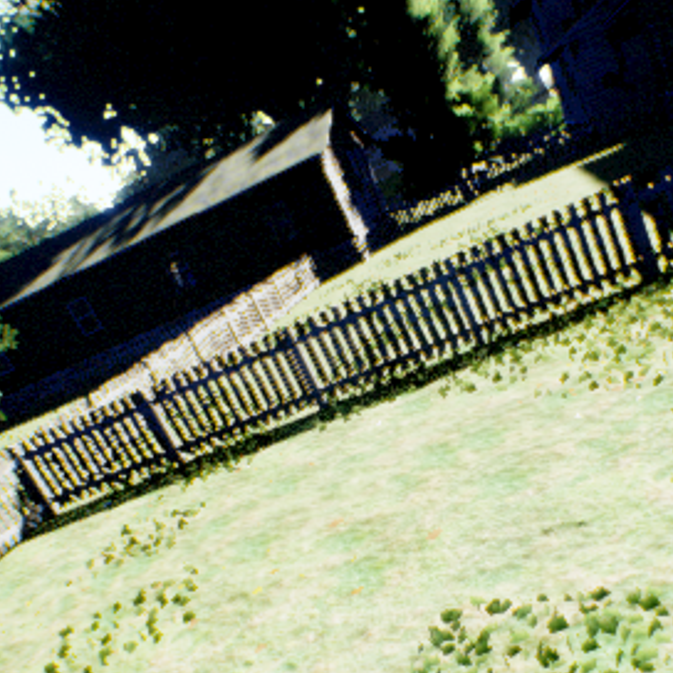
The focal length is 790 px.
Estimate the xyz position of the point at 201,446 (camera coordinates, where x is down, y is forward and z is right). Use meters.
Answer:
(1.78, 12.41, -2.05)

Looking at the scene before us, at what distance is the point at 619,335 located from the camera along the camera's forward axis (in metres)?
8.47

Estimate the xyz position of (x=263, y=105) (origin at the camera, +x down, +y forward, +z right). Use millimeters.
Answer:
(-12615, 48147, -3846)

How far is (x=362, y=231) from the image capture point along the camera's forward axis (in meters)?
35.0

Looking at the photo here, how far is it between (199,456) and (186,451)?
1.15ft

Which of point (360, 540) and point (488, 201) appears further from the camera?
point (488, 201)

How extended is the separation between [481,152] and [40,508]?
3133 centimetres

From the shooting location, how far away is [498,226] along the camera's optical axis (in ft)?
79.5

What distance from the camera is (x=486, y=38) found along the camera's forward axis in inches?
2993

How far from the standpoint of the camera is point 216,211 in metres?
34.4

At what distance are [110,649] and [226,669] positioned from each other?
1688mm

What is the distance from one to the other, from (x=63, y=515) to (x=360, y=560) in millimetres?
8221

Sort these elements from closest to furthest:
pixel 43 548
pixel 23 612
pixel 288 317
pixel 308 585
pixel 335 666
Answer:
pixel 335 666 → pixel 308 585 → pixel 23 612 → pixel 43 548 → pixel 288 317

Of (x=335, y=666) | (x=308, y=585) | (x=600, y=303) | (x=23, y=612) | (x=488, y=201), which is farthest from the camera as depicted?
(x=488, y=201)

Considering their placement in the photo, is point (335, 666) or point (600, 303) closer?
point (335, 666)

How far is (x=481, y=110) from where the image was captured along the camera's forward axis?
3957cm

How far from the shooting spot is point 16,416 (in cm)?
3890

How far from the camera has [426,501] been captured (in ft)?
21.8

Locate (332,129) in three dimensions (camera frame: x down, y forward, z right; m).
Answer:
(-8.86, 37.38, 0.03)

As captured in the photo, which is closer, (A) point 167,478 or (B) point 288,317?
(A) point 167,478

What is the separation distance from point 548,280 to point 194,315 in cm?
2664

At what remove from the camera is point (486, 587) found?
15.9ft

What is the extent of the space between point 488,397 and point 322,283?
81.2 feet
